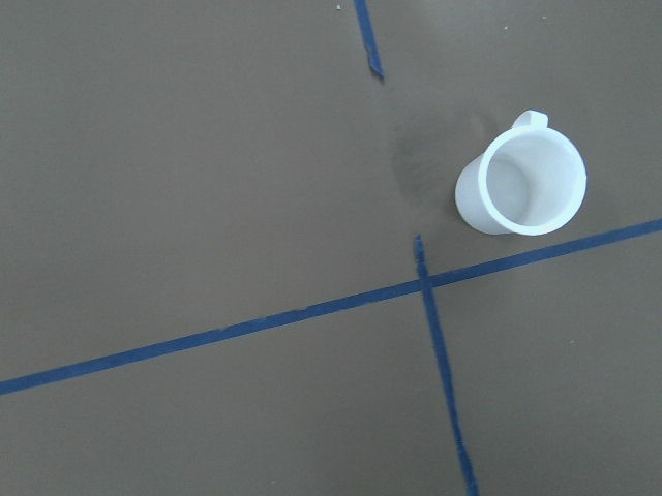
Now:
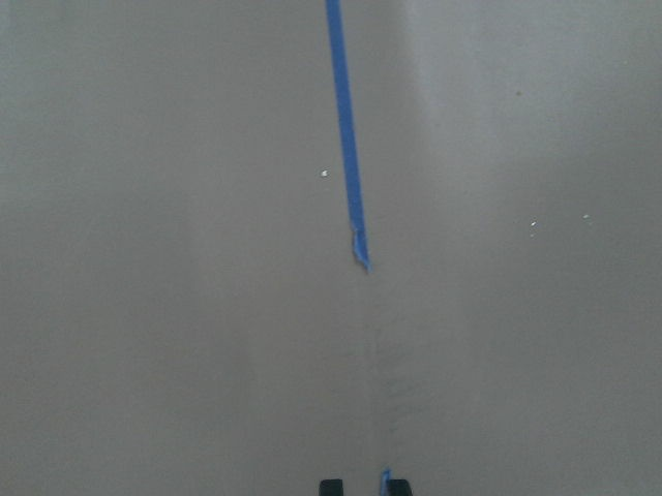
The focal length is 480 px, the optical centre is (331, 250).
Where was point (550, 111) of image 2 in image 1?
out of view
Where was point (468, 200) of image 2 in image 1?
[452, 17]
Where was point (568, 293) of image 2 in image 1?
[536, 79]
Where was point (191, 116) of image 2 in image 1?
out of view
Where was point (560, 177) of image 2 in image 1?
out of view
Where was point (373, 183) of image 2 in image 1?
[378, 12]
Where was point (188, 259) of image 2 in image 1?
[240, 88]
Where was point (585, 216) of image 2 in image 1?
[540, 20]
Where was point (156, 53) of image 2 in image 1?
out of view
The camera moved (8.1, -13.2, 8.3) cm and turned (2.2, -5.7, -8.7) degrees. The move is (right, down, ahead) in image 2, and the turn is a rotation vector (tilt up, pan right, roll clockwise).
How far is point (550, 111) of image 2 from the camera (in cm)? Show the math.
Match in image 1: out of view, so can't triangulate
Estimated depth ~ 33.2 cm
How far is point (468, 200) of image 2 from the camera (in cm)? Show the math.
Match in image 1: (452, 17)
Lens distortion: small
Corrected for the turn = (452, 17) rotated by (-2.2, 5.7, 8.7) degrees = (535, 57)
Shift in y = 57 - 200 = -143 px
Pixels from centre = 57 - 250 = -193 px
Depth = (focal length * move down - pixels from centre * move ahead) / shift = (480 * (-13.2) - (-193) * 8.3) / (-143) = (-6336 - (-1601.9)) / (-143) = -4734.1 / (-143) = 33.1 cm
